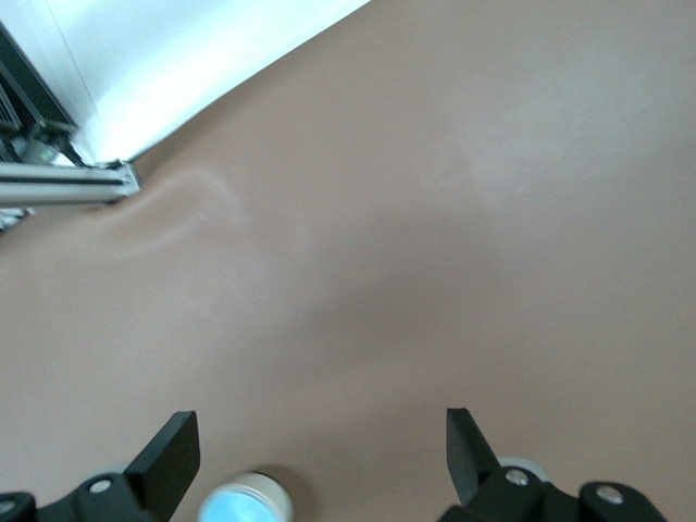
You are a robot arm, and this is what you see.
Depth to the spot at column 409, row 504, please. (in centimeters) 55.8 centimeters.
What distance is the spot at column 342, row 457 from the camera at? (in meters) 0.573 meters.
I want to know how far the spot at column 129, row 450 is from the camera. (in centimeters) 67.0 centimeters.
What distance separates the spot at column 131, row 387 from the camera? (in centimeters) 65.0 centimeters.
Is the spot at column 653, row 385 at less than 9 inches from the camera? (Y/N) N.
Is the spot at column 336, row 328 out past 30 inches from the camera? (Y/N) N.
